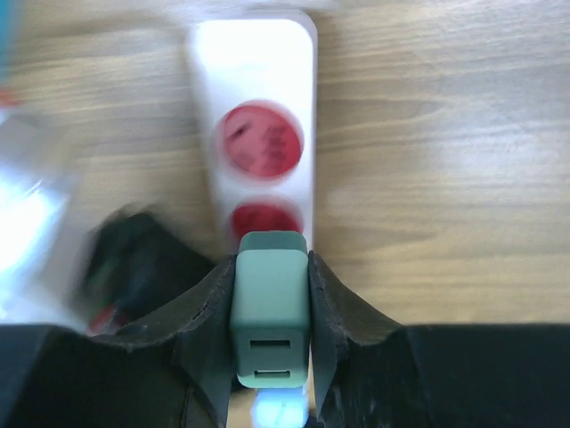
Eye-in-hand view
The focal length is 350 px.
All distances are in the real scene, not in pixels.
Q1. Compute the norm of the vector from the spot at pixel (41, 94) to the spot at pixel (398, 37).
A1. ~8.4 inches

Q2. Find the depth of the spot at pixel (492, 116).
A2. ~6.3 inches

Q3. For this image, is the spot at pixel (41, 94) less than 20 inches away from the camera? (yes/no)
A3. yes

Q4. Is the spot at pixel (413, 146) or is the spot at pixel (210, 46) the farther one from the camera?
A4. the spot at pixel (413, 146)

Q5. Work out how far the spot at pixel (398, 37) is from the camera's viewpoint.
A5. ~6.0 inches

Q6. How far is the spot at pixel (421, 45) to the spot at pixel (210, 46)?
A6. ~3.6 inches

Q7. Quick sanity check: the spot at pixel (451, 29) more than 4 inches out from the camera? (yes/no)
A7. yes

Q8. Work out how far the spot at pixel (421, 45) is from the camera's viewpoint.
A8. ~6.0 inches

